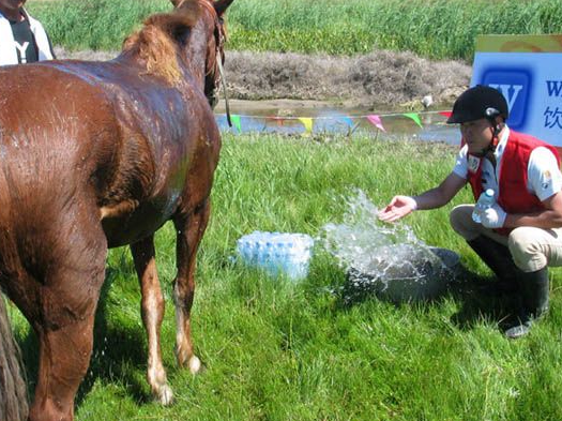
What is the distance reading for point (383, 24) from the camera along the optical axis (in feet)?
71.5

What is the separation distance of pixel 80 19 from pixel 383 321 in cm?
2229

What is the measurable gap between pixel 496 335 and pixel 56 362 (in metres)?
2.43

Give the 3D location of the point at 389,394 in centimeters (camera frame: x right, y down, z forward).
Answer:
(55, 94, 336)

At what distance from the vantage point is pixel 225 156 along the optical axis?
6.57 m

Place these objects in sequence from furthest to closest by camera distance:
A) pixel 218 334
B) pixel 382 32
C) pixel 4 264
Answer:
pixel 382 32 → pixel 218 334 → pixel 4 264

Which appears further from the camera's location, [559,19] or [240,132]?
[559,19]

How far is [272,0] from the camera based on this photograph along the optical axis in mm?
30521

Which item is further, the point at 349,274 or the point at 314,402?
the point at 349,274

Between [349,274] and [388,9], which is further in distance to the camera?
[388,9]

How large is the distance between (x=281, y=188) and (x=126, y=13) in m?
20.2

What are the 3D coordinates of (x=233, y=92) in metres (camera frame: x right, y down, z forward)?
(-1.28, -3.18, 17.55)

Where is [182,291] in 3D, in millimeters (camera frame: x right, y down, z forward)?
(-568, 469, 3746)

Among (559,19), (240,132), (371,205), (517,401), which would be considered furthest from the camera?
(559,19)

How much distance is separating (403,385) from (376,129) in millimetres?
8648

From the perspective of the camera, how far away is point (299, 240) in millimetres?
4726

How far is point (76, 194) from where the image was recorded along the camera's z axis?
2.26 m

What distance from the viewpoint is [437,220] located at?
521cm

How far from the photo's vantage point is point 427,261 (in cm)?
433

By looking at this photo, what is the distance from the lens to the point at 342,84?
56.7 ft

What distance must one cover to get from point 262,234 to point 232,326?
1073mm

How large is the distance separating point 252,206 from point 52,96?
10.9ft

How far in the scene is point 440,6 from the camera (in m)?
21.2
